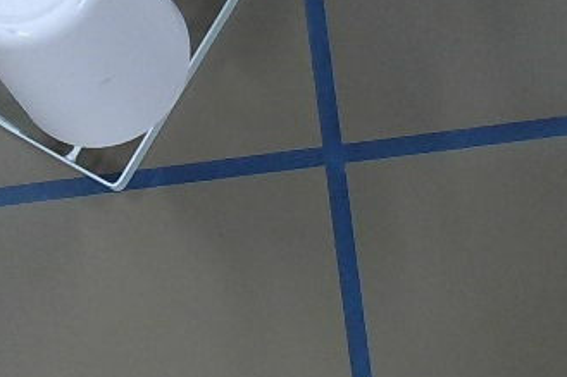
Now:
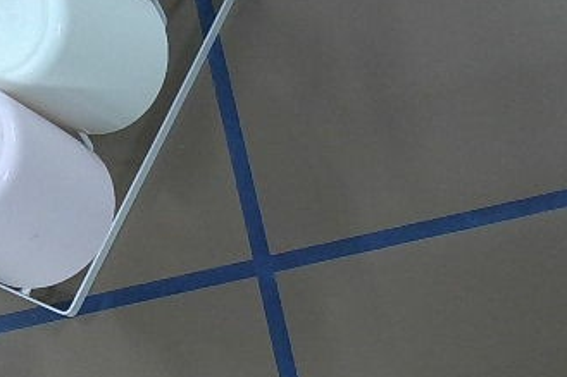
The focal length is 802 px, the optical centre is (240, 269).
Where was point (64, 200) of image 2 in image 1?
[142, 42]
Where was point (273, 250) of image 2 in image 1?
[345, 138]
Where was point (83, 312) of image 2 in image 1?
[131, 187]
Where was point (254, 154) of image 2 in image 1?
[334, 29]
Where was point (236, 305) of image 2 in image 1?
[300, 195]
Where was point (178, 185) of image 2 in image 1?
[247, 56]
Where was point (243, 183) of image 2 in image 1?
[320, 61]
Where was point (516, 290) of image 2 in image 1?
out of view
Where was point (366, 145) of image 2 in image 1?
[460, 31]
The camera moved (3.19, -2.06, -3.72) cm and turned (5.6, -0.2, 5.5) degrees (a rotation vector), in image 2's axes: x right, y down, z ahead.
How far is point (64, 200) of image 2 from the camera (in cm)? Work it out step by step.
Match in image 1: (142, 42)
Lens distortion: small
Without the rotation = (142, 42) rotated by (-5.6, 0.2, -5.5) degrees = (130, 135)
Disparity in x = 130 - 64 = 66 px
Pixels from centre = 130 - 240 = -110 px
Depth = (focal length * move right - pixels from centre * move ahead) / disparity = (802 * 3.19 - (-110) * (-3.72)) / 66 = (2558.38 - 409.2) / 66 = 2149.18 / 66 = 32.6 cm
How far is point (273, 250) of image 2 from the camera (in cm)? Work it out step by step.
Match in image 1: (345, 138)
Lens distortion: small
Without the rotation = (345, 138) rotated by (-5.6, 0.2, -5.5) degrees = (337, 208)
Disparity in x = 337 - 273 = 64 px
Pixels from centre = 337 - 240 = 97 px
Depth = (focal length * move right - pixels from centre * move ahead) / disparity = (802 * 3.19 - 97 * (-3.72)) / 64 = (2558.38 - (-360.84)) / 64 = 2919.22 / 64 = 45.6 cm
